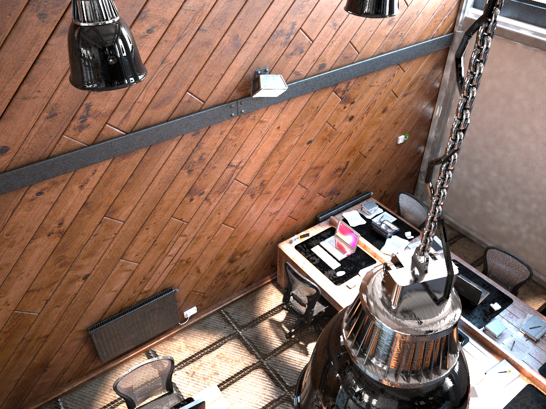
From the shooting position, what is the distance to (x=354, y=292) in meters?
5.54

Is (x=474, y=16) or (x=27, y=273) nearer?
(x=27, y=273)

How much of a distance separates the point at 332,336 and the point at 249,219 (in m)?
4.67

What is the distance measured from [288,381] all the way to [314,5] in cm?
409

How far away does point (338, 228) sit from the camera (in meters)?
6.19

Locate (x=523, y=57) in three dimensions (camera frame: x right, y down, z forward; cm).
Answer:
(303, -178, 572)

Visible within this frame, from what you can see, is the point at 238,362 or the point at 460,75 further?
the point at 238,362

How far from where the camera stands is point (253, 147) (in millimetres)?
5166

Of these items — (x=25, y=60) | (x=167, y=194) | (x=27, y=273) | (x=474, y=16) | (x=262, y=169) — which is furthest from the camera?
(x=474, y=16)

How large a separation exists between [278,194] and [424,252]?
4950mm

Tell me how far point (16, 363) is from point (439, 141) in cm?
619

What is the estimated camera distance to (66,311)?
4787mm

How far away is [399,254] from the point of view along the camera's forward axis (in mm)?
941

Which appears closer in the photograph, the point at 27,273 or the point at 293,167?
the point at 27,273

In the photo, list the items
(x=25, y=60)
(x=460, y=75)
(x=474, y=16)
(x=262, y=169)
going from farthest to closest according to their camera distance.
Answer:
(x=474, y=16)
(x=262, y=169)
(x=25, y=60)
(x=460, y=75)

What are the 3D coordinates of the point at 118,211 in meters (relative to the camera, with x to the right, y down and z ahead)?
(-1.48, 0.06, 4.53)

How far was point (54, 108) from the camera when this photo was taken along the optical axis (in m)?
3.67

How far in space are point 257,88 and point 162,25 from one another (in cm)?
107

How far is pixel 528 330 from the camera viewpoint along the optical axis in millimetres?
5064

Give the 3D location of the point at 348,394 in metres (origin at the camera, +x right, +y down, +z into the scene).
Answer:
(0.16, 0.41, 1.01)

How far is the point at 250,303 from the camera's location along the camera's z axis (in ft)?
20.8

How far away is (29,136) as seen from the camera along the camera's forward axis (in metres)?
3.67

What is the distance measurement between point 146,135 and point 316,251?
277 centimetres
